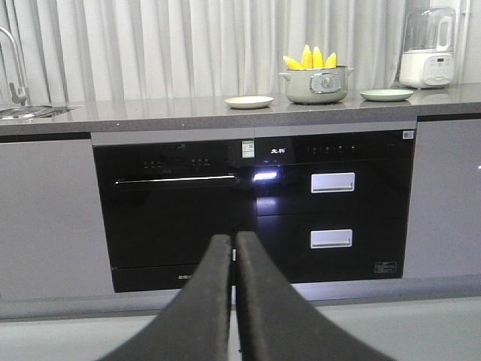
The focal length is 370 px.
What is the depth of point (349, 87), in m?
1.934
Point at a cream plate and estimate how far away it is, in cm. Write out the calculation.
Pixel: (249, 102)
Edge pixels: (225, 102), (271, 102)
Span in the image = 271 - 225 = 46 px
Physical span ≈ 18.1 cm
Depth = focal length × physical span / span in the image = 370 × 18.1 / 46 = 145.6 cm
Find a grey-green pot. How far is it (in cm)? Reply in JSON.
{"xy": [316, 83], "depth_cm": 139.1}
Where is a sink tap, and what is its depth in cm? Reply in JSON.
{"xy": [21, 92], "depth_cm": 173.9}
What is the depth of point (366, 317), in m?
1.470
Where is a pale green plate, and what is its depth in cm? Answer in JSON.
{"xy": [385, 95], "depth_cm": 143.5}
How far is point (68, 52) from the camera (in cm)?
185.7
